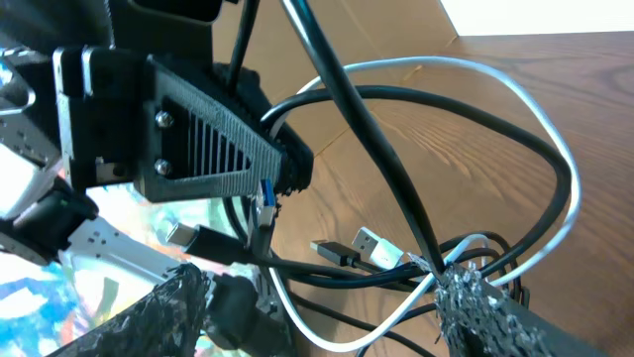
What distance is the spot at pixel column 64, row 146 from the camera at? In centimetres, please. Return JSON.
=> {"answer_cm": 13.9}
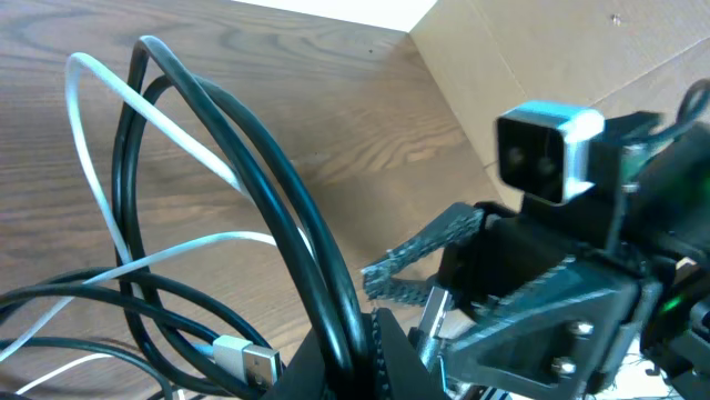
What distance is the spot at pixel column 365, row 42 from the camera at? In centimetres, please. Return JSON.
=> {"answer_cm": 79.8}
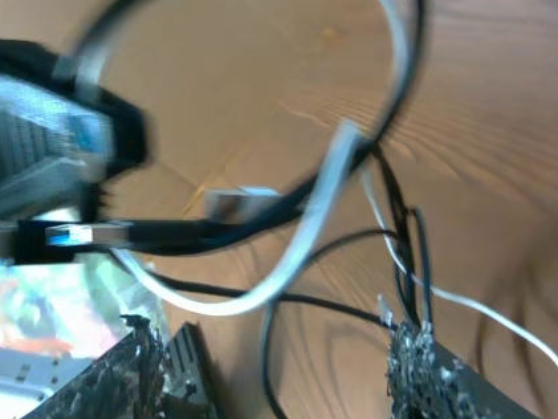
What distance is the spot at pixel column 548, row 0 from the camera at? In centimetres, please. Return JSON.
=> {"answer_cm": 51.4}
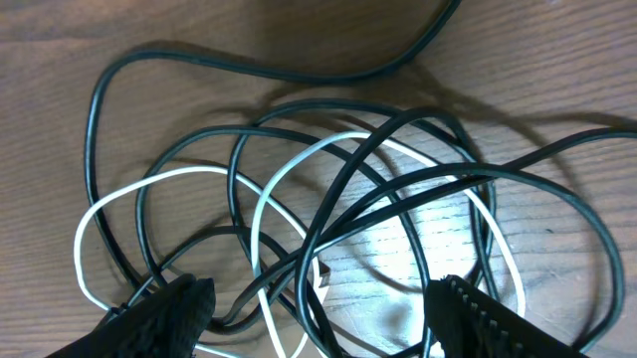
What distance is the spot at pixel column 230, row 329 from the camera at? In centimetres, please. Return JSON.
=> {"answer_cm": 20.6}
